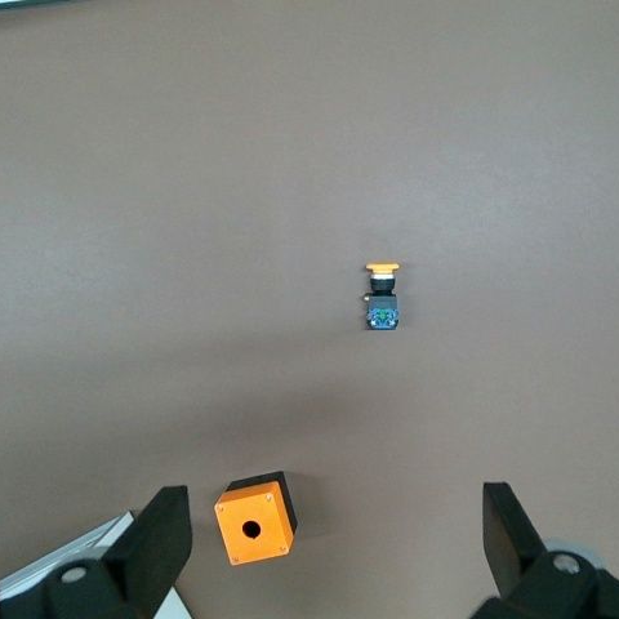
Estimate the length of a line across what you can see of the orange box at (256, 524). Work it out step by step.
Actual size ≈ 9.4 cm
Edges: (246, 479), (264, 559)
Size in the image = √((264 − 246)² + (559 − 479)²) = 82 px
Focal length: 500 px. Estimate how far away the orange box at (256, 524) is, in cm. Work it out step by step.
Distance from the camera = focal length × actual size ÷ size in the image = 500 × 9.4 ÷ 82 = 57.3 cm
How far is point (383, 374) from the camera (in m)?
0.616
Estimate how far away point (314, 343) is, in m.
0.615
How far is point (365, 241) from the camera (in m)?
0.600
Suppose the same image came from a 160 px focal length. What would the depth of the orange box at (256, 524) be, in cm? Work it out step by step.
Distance from the camera = focal length × actual size ÷ size in the image = 160 × 9.4 ÷ 82 = 18.3 cm
